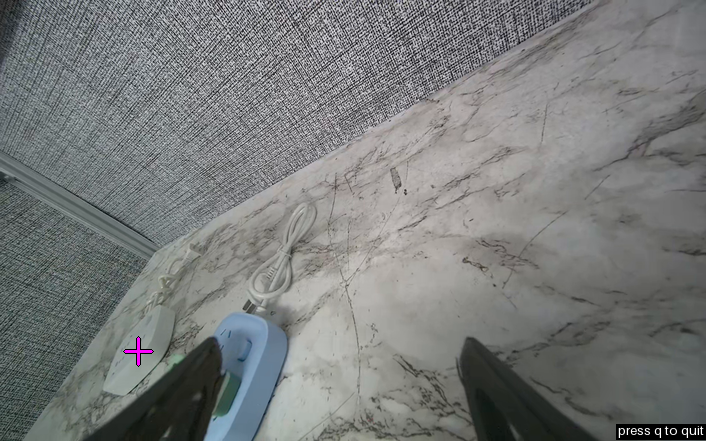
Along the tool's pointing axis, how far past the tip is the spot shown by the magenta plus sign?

170 mm

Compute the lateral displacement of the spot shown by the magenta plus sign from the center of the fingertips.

286 mm left

